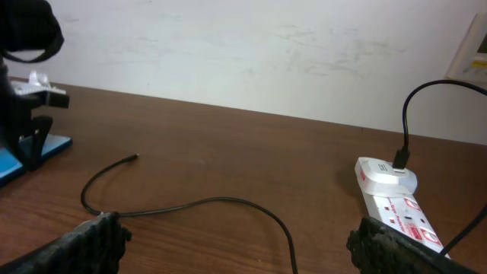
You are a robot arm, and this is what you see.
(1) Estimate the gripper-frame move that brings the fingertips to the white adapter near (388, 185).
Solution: Right 7.8 in / down 5.0 in / forward 8.0 in
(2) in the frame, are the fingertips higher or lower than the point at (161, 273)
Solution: Higher
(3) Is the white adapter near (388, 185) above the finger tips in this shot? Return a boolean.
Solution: True
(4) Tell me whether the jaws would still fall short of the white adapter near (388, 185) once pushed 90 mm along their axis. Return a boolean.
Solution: True
